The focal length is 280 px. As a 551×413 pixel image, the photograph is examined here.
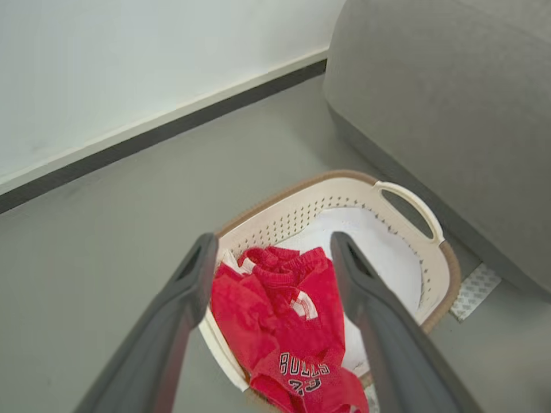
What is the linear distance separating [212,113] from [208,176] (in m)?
0.19

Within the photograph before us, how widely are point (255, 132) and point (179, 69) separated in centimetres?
21.4

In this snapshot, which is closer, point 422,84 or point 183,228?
point 422,84

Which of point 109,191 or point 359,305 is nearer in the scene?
point 359,305

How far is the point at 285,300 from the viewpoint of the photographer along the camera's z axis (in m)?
0.39

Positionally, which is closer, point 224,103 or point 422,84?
point 422,84

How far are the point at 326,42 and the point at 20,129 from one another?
724mm

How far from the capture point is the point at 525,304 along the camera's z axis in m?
0.46

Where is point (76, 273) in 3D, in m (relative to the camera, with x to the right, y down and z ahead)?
(-0.363, 0.123, 0.490)

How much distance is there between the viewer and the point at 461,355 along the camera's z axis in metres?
0.42

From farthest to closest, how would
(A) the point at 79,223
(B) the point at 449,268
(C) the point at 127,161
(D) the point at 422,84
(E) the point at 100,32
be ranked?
(C) the point at 127,161, (A) the point at 79,223, (E) the point at 100,32, (D) the point at 422,84, (B) the point at 449,268

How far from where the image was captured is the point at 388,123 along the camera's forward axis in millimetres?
467

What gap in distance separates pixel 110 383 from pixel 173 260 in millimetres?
483

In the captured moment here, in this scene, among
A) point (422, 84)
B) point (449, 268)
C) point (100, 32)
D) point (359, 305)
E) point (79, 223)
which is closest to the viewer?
point (359, 305)

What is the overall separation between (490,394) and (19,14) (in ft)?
2.93

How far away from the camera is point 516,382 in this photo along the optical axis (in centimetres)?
39.8

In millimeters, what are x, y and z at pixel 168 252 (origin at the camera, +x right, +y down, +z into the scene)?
(-200, 86, 515)

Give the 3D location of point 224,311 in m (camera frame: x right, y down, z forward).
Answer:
(-0.058, 0.122, 0.316)

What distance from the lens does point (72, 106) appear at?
51.4 centimetres

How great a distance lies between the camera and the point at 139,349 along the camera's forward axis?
0.06 meters

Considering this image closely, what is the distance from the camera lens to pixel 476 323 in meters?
0.45

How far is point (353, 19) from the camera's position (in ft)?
1.47

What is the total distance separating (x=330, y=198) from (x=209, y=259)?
1.258 feet
